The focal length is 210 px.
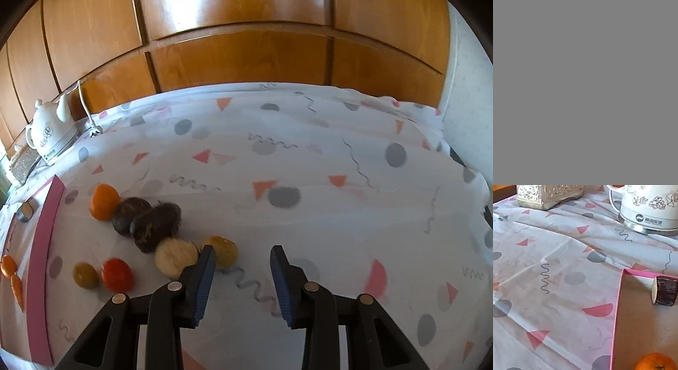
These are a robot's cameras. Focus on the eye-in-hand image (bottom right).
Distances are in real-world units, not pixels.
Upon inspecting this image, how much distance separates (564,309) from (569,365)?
7.6cm

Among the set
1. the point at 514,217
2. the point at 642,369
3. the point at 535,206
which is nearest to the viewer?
the point at 642,369

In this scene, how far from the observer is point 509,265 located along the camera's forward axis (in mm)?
328

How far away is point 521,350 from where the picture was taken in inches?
7.92

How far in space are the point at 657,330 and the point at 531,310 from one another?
0.493 ft

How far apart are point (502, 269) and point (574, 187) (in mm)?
365

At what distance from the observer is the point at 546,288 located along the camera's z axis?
0.925ft

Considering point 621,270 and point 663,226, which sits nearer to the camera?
point 621,270

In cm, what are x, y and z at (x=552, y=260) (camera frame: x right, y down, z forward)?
(-5.3, -2.8, 33.6)

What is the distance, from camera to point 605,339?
21.5cm

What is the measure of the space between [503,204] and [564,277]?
1.451 feet

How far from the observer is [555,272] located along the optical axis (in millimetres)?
312

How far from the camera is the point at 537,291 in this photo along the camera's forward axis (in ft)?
0.908

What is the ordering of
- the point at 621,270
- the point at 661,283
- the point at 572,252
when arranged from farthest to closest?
the point at 572,252 > the point at 621,270 > the point at 661,283

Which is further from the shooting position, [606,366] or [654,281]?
[654,281]

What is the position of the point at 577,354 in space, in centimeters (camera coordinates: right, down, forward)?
(-0.9, 7.5, 19.9)

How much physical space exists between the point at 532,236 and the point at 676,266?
0.272 m

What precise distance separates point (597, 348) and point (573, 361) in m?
0.030

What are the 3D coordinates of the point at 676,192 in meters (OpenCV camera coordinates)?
(0.172, -0.184, 0.382)

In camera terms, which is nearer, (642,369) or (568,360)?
(642,369)

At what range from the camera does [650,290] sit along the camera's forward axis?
10.75 inches

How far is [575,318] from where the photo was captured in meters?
0.239

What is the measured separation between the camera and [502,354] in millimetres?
197
